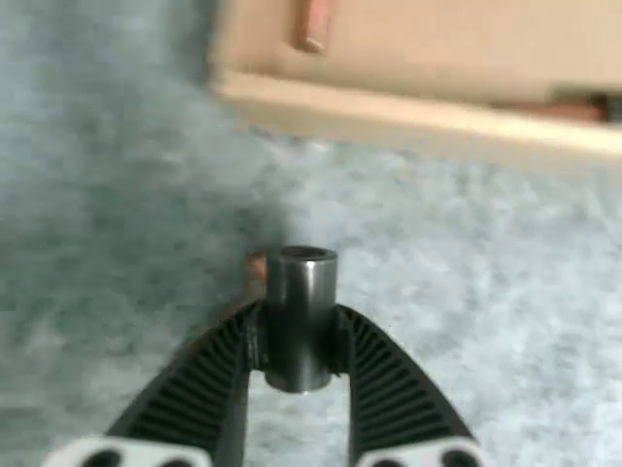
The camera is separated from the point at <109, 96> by 14.4 cm.
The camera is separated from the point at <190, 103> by 14.2 cm.
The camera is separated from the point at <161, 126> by 14.3 cm.
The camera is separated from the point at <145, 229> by 14.6 cm.
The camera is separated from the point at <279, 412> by 14.8 cm.
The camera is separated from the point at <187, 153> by 14.3 cm.
